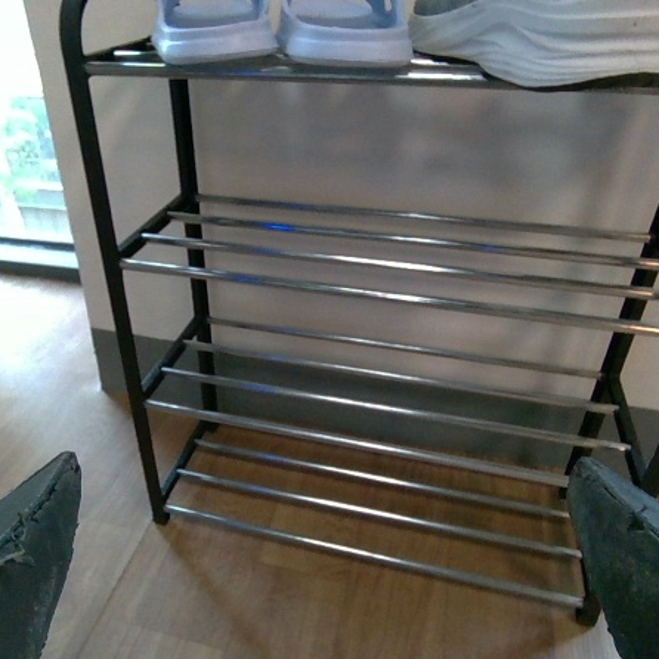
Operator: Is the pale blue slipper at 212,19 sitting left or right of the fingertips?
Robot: left
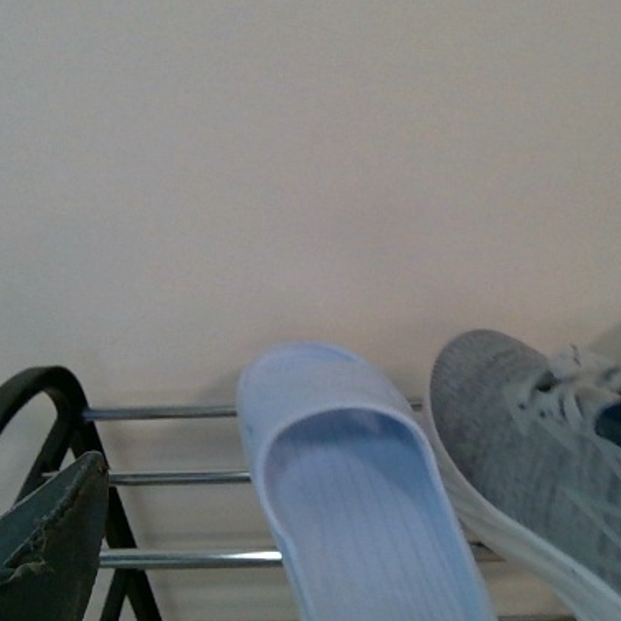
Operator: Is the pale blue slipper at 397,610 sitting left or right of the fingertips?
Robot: right
